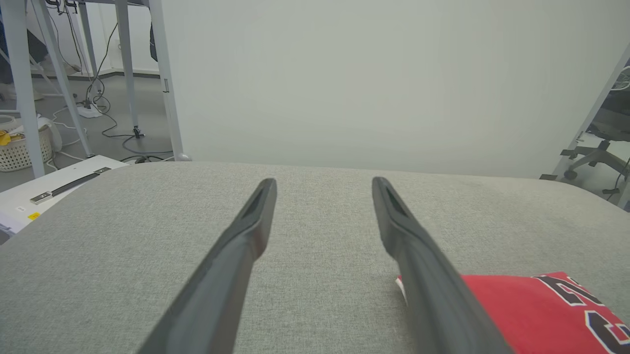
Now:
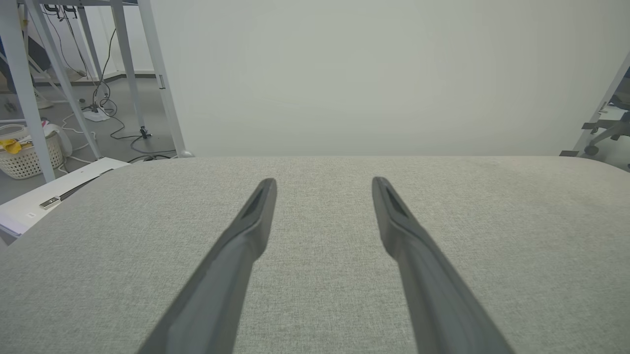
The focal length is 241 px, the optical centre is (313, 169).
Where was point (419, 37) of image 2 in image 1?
[415, 62]
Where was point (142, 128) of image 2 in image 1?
[136, 127]
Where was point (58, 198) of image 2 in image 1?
[50, 194]
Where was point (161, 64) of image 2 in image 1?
[167, 68]
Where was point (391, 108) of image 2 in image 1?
[385, 126]
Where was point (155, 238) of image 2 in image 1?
[162, 237]
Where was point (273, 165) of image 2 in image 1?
[274, 174]
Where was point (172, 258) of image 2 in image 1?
[180, 257]
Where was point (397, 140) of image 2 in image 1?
[389, 155]
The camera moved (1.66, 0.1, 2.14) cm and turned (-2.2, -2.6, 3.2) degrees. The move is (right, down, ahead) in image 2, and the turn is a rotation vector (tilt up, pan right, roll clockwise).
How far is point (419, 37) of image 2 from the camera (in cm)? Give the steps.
Match in image 1: (415, 62)
Lens distortion: small
Without the rotation = (415, 62) rotated by (2.2, 2.6, -3.2) degrees = (424, 42)
Shift in x = 424 - 419 = 5 px, too small to triangulate
Estimated depth ≈ 50.1 cm
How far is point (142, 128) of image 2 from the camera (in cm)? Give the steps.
Match in image 1: (136, 127)
Lens distortion: small
Without the rotation = (136, 127) rotated by (2.2, 2.6, -3.2) degrees = (149, 128)
Shift in x = 149 - 142 = 7 px, too small to triangulate
Estimated depth ≈ 124.7 cm
